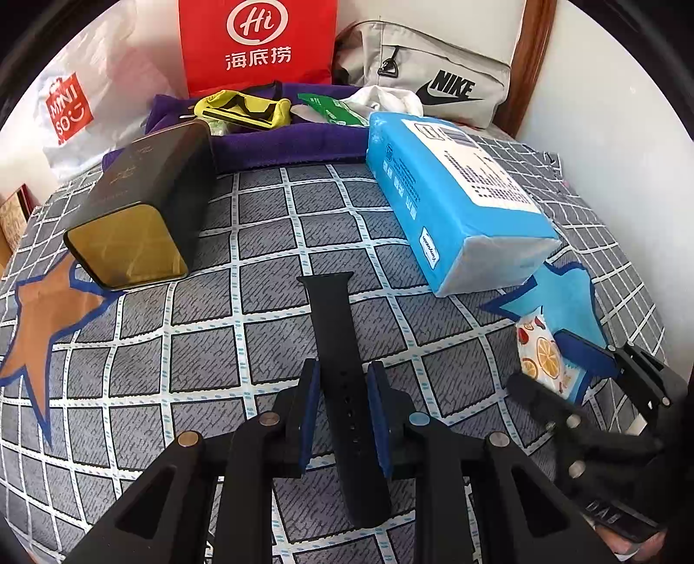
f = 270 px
Measure the straight-line distance from the surface at 387,234 to the black watch strap at 342,369. Report lengths in centimetres. No need to be exact.
=> 10 centimetres.
What distance is there between the blue tissue pack at 451,203 and the checked grey bedsheet at 269,242, in centimetres? No need to be exact.
=> 11 centimetres.
Let me know the depth of the blue star at 568,299. Report lengths in centimetres. No need to be exact.
=> 16 centimetres.
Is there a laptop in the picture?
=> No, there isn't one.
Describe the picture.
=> A black gripper reaches toward a black strap on a grey checked cloth, with a dark tin, a blue pack, star shapes and several bags around it.
Tell me which of the black watch strap at 342,369 and the checked grey bedsheet at 269,242 is more distant from the lens.
=> The checked grey bedsheet.
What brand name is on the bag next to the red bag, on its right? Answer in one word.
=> Nike
